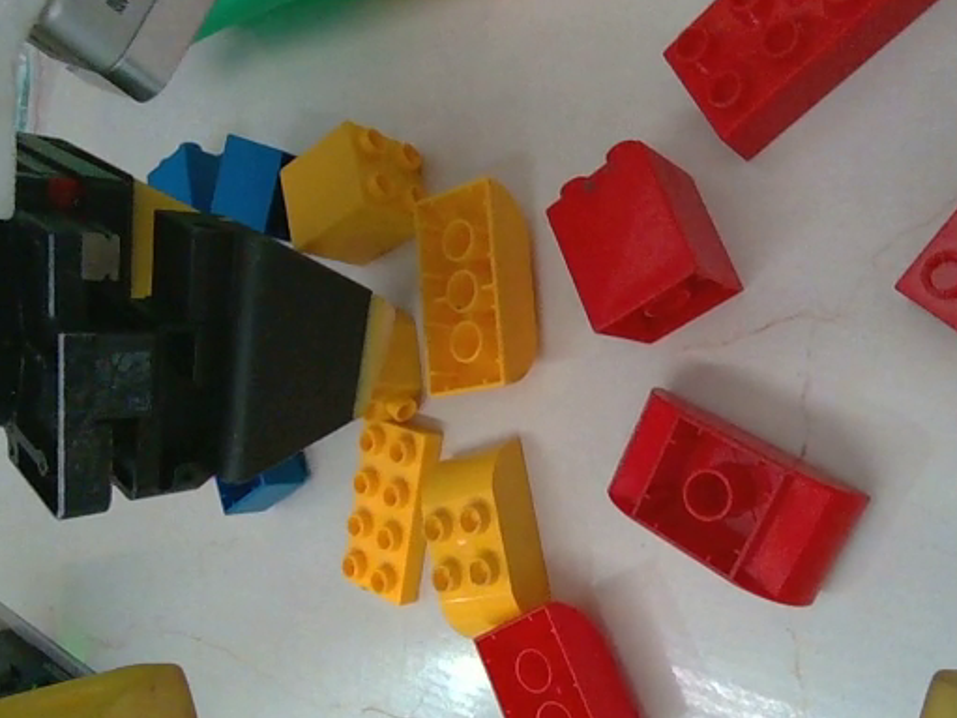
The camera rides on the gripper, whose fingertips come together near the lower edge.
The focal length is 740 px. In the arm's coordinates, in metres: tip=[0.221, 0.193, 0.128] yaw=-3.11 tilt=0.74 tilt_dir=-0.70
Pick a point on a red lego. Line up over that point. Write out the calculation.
Red lego: pixel (740, 505)
Spot straight below the gripper: (788, 584)
Gap right in the image ≈ -0.011 m
Gap up in the image ≈ 0.018 m
Image right, in the arm's axes = (cos(yaw), sin(yaw)) = (cos(-3.11), sin(-3.11)) = (-1.000, -0.032)
Image up, in the arm's axes = (-sin(yaw), cos(yaw)) = (0.032, -1.000)
Move = gap right × image right + gap up × image up = -0.011 × (-1.000, -0.032) + 0.018 × (0.032, -1.000) = (0.012, -0.018) m
Goal = tip + move = (0.221, 0.193) + (0.012, -0.018) = (0.233, 0.175) m
Distance to move = √(0.012² + (-0.018)²) = 0.022 m
Lined up before the move (within 0.02 m)? 0.022 ≥ 0.02, so no
